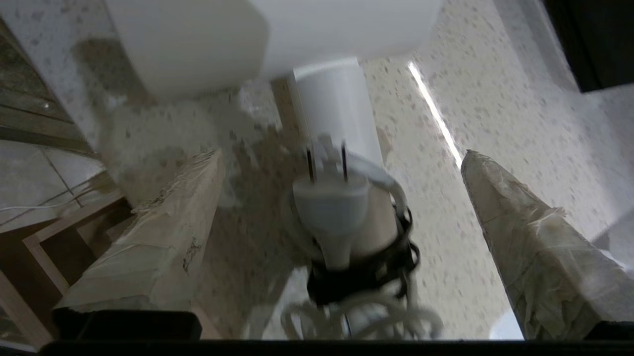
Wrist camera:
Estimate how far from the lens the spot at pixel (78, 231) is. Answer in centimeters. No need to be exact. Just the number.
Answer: 63
